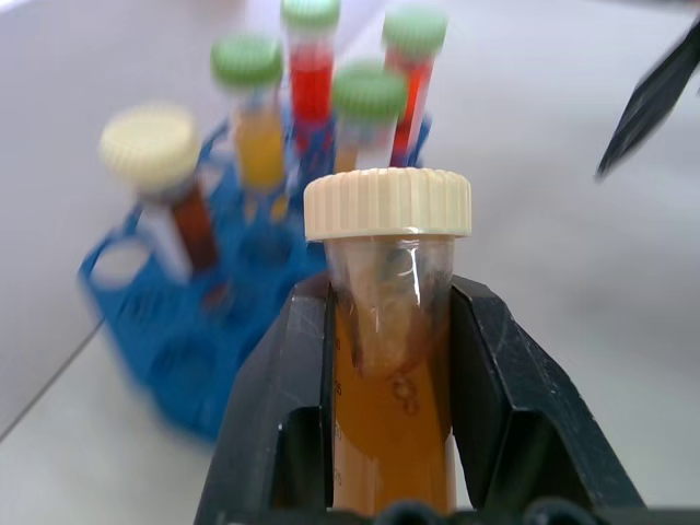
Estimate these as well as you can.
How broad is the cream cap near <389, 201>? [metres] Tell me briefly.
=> roughly 0.011 meters
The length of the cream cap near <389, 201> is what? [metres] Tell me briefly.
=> Maybe 0.032 meters.
